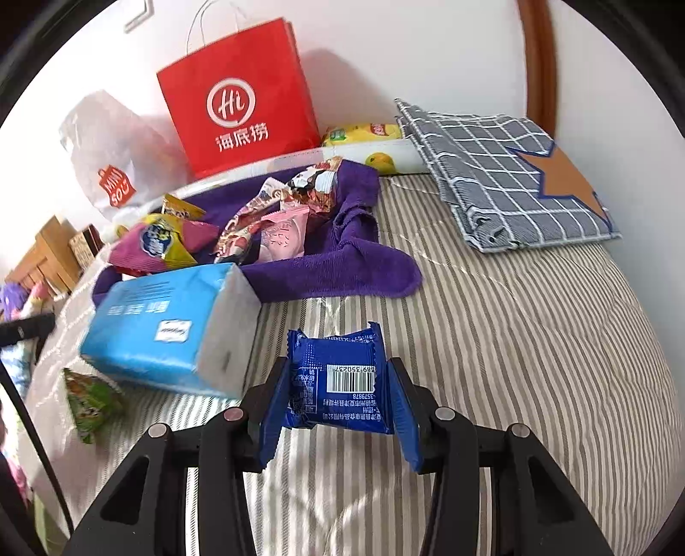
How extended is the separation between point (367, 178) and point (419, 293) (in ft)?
0.572

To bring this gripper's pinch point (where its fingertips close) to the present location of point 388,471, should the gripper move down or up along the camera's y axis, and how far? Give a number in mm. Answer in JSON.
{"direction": "down", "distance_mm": 58}

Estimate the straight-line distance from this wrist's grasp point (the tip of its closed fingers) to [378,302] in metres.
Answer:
0.084

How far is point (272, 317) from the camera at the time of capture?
207mm

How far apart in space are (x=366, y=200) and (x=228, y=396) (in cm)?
22.5

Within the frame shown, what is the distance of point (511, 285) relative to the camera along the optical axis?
191 millimetres

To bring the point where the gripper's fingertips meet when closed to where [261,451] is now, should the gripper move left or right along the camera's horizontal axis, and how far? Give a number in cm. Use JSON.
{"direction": "left", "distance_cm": 2.4}

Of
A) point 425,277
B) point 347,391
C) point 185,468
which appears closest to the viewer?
point 185,468

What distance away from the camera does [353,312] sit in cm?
19.8

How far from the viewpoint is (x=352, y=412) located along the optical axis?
0.325 ft

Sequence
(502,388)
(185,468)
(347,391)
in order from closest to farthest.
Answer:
(185,468) → (347,391) → (502,388)

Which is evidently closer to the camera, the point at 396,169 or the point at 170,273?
the point at 170,273

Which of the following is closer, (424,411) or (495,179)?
(424,411)

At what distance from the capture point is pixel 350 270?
19.4cm

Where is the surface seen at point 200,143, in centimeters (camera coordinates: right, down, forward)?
(-23.3, -26.1, 34.4)

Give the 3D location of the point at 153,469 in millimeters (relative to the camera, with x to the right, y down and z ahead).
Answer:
(-49, 46, 46)

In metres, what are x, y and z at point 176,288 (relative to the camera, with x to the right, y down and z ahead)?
(-0.112, -0.006, 0.158)

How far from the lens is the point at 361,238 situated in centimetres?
20.6

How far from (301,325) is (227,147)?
1.142ft

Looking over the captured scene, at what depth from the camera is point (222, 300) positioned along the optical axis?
15.1 cm

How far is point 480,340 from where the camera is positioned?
0.536ft

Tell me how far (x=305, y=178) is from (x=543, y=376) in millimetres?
255

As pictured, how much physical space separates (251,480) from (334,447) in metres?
0.055

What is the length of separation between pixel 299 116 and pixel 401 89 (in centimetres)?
22.3

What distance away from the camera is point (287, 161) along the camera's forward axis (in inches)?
13.12

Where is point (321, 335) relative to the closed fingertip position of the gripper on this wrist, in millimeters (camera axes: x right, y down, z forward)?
(-13, -9, 59)

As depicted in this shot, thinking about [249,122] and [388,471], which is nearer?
[388,471]
